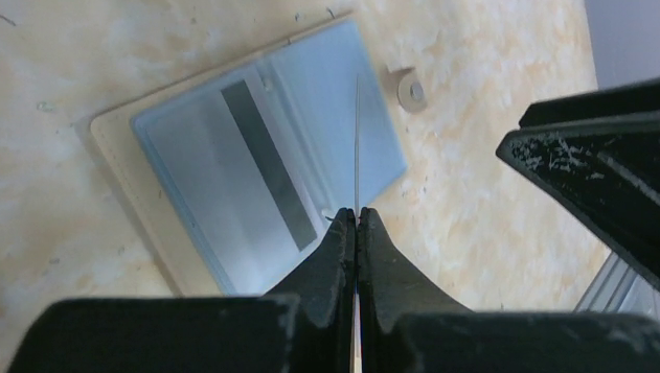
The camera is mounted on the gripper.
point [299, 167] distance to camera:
233 mm
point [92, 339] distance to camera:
33 mm
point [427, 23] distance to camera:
297 mm
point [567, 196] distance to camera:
162 mm
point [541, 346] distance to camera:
31 mm
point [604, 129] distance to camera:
147 mm
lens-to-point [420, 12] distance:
293 mm
